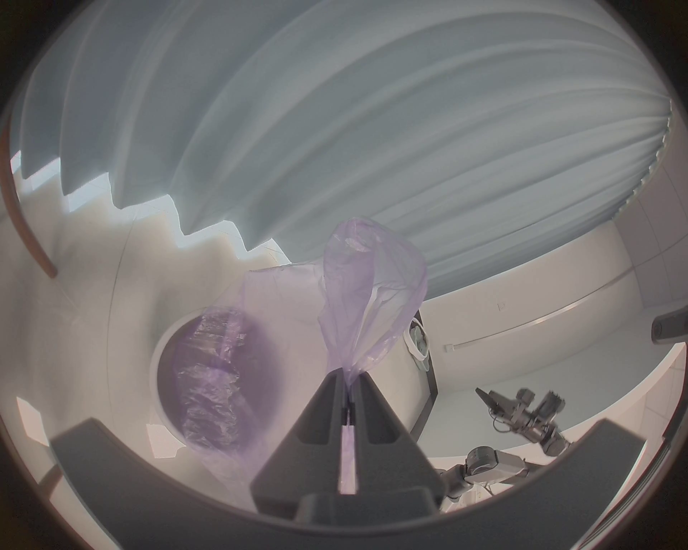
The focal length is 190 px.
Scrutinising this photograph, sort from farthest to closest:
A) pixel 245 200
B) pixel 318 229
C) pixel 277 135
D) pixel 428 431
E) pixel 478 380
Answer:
pixel 478 380, pixel 428 431, pixel 318 229, pixel 245 200, pixel 277 135

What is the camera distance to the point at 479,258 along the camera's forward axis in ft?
3.292

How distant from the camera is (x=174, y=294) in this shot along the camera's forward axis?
14.54 inches

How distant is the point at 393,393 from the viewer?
105.9 centimetres

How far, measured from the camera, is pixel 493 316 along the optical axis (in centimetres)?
142.8

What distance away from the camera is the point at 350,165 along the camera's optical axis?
0.354 meters

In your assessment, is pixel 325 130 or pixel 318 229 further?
pixel 318 229

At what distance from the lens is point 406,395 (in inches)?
47.03

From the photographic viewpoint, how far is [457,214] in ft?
1.911

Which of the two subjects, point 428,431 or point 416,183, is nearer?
point 416,183

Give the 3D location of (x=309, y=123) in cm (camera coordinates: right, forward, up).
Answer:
(-6.7, 29.4, 29.7)

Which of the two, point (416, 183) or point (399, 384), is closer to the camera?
point (416, 183)

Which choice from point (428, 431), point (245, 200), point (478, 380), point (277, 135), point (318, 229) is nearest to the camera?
point (277, 135)

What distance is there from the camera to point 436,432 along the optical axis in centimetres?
97.8

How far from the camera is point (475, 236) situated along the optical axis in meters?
0.777

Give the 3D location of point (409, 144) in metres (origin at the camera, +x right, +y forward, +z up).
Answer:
(0.130, 0.308, 0.260)

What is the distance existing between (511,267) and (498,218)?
1090mm

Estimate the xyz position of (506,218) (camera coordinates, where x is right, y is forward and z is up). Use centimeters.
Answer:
(72.5, 63.9, 25.3)

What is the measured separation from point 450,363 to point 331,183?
1956 millimetres

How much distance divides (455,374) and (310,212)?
6.399ft

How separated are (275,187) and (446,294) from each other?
181.3 cm

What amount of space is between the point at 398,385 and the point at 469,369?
909 mm

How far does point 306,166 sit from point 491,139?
0.481m
